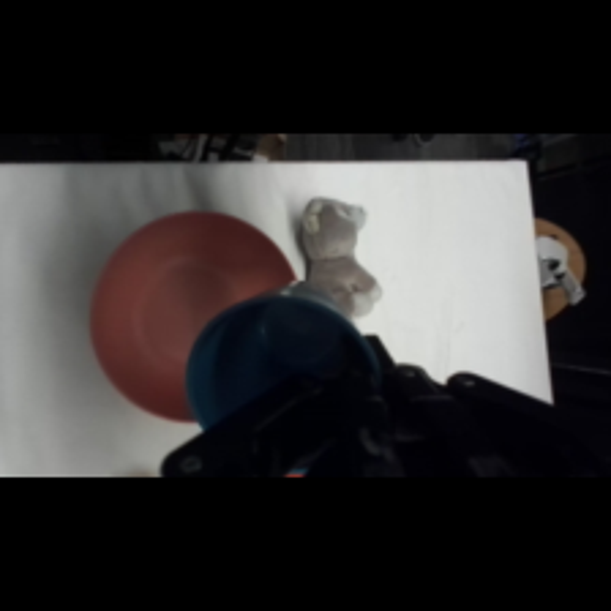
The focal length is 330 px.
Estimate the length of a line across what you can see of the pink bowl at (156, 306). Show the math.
Real span ~ 16.6 cm
Edges: (117, 388), (236, 218)
Apparent span = sqrt((236 - 117)**2 + (388 - 218)**2) = 208 px
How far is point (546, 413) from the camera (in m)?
0.099
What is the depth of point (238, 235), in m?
0.303
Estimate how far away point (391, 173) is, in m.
0.442
